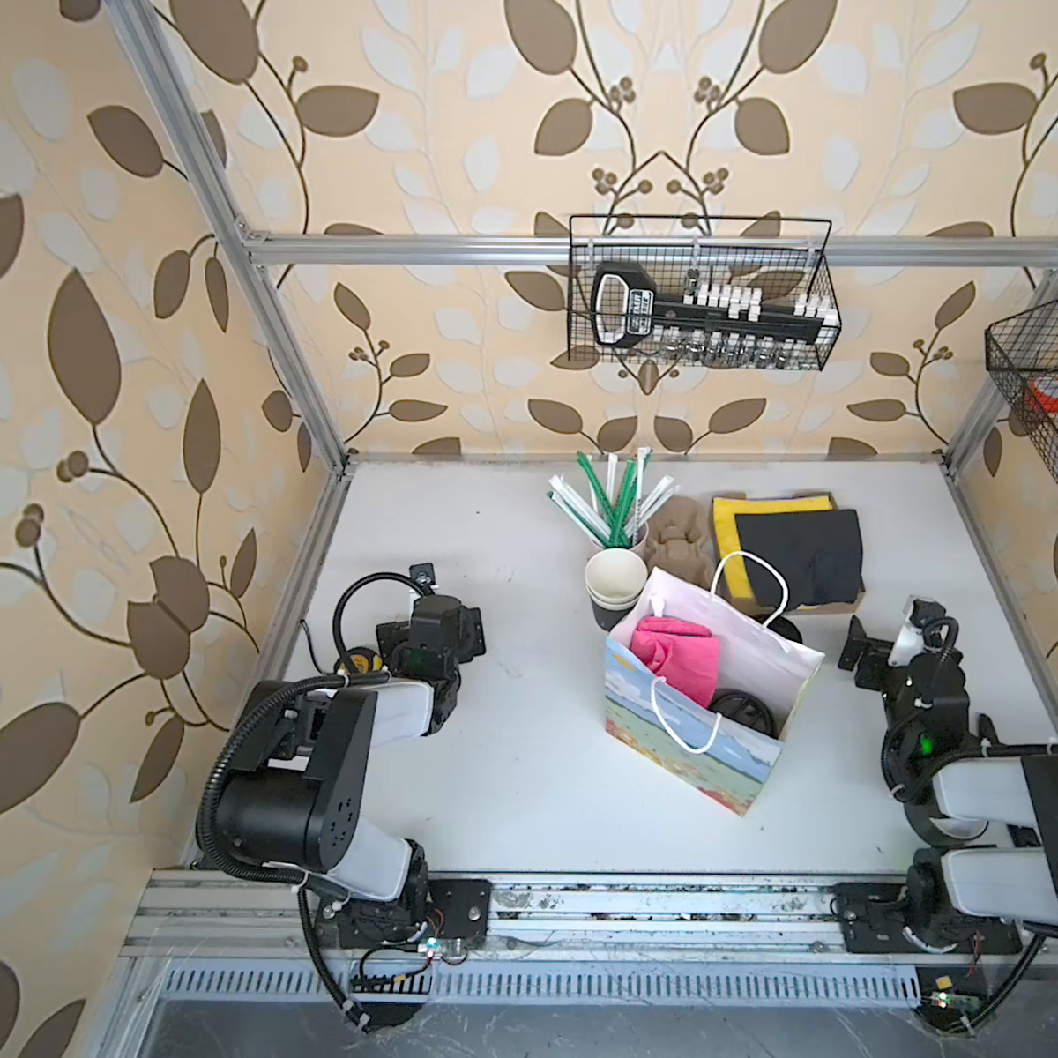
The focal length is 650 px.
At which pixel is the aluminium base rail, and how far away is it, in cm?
(542, 920), 76.3 cm
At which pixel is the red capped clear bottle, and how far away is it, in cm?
(1044, 390), 88.2 cm
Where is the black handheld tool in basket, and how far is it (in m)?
(627, 310), 0.860 m
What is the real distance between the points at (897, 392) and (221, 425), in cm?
108.0
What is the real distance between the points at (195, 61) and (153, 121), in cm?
8.7
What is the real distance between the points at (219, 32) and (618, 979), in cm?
117.3
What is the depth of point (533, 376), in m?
1.123
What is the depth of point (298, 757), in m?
0.514
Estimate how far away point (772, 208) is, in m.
0.905
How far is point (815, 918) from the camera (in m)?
0.763
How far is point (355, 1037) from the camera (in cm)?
68.5
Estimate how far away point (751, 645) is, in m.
0.756
